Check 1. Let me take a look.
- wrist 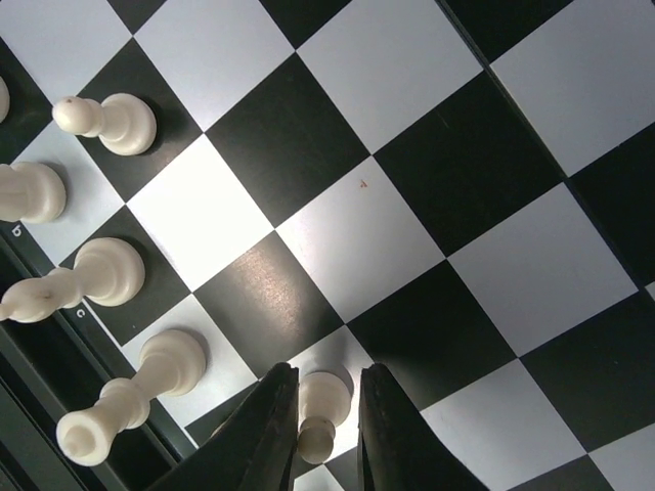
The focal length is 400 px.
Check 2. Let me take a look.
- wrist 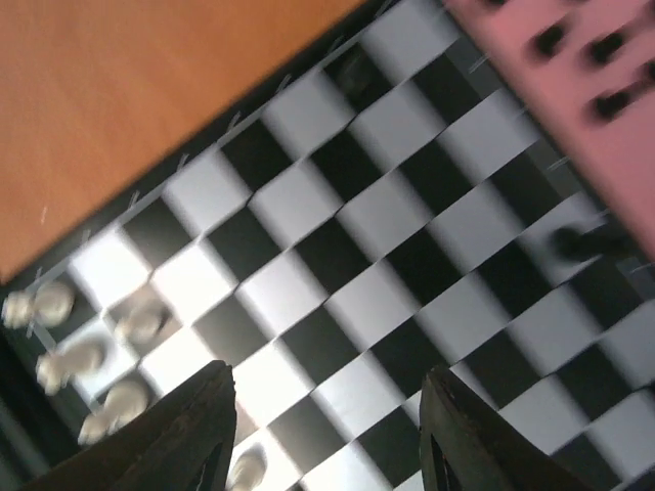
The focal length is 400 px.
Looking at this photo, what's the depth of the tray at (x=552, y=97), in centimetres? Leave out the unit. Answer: 20.7
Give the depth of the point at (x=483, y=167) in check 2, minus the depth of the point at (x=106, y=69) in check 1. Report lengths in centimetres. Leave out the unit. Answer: 9.0
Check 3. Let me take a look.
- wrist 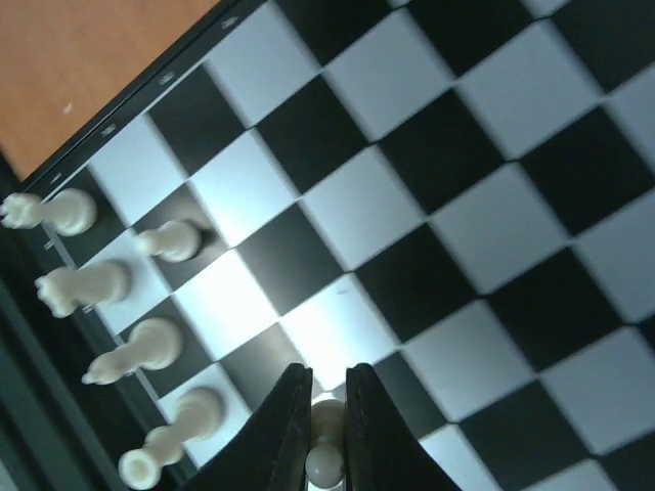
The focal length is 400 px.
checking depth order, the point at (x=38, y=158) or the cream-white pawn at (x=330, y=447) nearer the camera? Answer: cream-white pawn at (x=330, y=447)
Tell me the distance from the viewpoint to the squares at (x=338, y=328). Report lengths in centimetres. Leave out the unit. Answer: 14.3
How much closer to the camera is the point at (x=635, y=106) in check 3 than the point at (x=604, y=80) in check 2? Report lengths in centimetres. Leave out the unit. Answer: 8.6
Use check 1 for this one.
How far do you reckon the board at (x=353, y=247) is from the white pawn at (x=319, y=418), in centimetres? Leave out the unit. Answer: 4.2
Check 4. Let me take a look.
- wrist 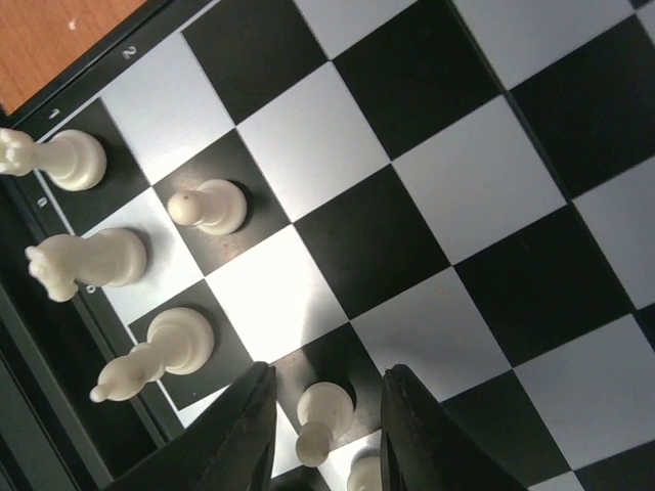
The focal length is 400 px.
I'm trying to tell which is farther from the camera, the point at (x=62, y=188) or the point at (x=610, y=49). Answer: point at (x=62, y=188)
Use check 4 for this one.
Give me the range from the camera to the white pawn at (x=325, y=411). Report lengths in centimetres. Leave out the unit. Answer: 10.8
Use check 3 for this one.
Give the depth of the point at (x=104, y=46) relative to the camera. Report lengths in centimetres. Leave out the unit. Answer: 17.2
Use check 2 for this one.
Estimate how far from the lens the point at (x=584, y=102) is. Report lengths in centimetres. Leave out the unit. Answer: 20.7
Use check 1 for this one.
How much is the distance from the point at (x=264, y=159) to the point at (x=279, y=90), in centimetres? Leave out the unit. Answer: 1.7
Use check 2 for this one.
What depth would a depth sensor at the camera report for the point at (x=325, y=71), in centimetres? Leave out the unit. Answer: 20.1
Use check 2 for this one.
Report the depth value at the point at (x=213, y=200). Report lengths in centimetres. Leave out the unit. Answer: 20.1
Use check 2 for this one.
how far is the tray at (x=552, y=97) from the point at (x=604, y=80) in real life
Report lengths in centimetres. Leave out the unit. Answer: 2.9
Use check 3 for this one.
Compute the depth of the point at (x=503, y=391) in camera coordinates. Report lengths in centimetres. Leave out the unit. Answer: 13.3
